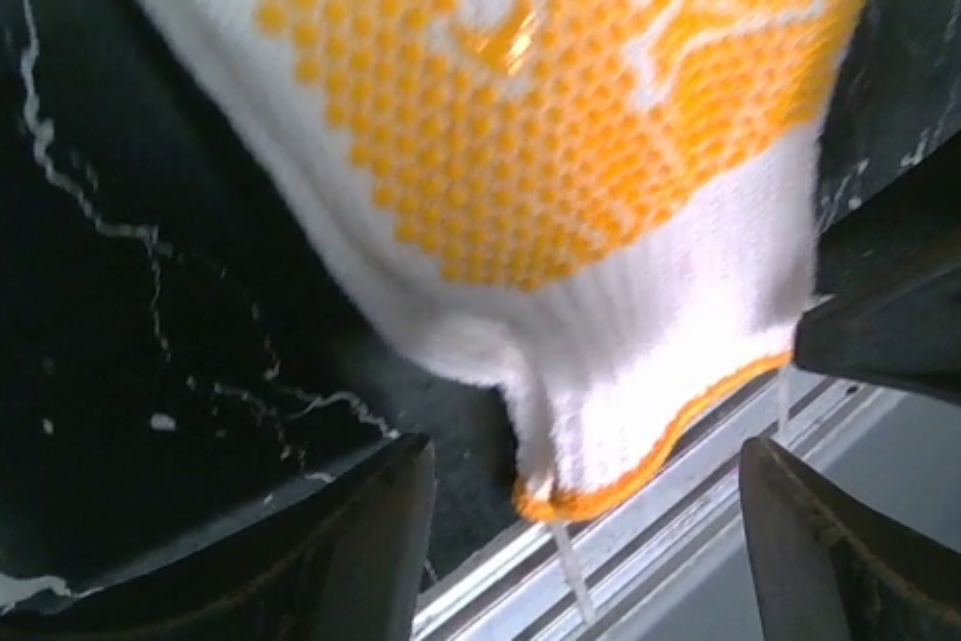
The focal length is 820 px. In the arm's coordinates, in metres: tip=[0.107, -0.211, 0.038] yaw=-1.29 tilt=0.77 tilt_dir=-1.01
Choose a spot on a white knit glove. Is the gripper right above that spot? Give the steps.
White knit glove: pixel (525, 71)
Going straight down, the gripper lands at: (543, 418)
Gap right in the image ≈ -0.001 m
Gap up in the image ≈ 0.067 m
Image right, in the arm's axes = (cos(yaw), sin(yaw)) = (cos(-1.29), sin(-1.29)) = (0.277, -0.961)
Image up, in the arm's axes = (-sin(yaw), cos(yaw)) = (0.961, 0.277)
Move = gap right × image right + gap up × image up = -0.001 × (0.277, -0.961) + 0.067 × (0.961, 0.277) = (0.064, 0.020) m
Goal = tip + move = (0.107, -0.211) + (0.064, 0.020) = (0.171, -0.191) m
Length of the move = √(0.064² + 0.020²) = 0.067 m
Lined up (within 0.02 m)? 0.067 ≥ 0.02, so no
